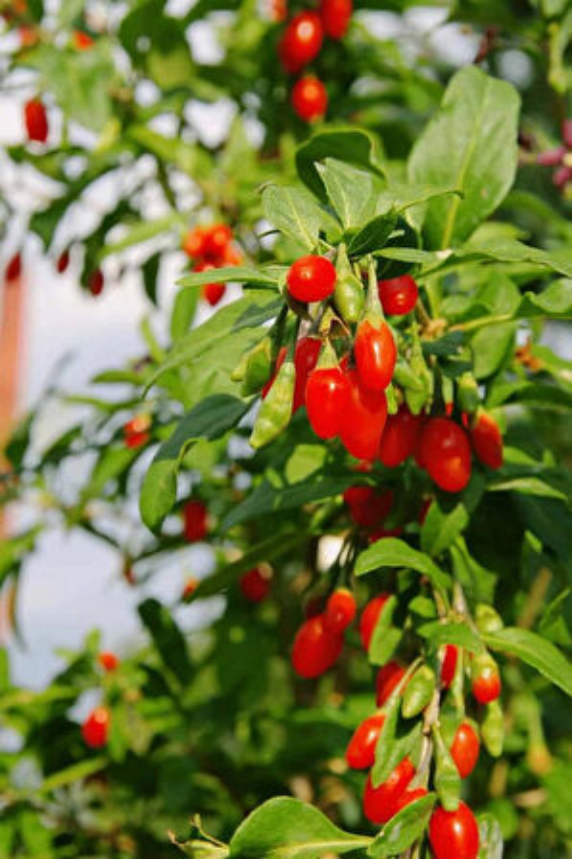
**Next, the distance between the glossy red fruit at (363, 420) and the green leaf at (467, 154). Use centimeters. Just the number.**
9.8

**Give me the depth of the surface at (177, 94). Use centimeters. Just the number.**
51.1

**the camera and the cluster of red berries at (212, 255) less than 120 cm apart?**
Yes.

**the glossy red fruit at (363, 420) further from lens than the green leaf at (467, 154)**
No.

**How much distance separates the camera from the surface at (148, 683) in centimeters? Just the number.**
51.5

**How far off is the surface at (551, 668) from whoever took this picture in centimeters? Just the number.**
32.8

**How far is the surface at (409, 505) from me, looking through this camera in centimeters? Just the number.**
37.1

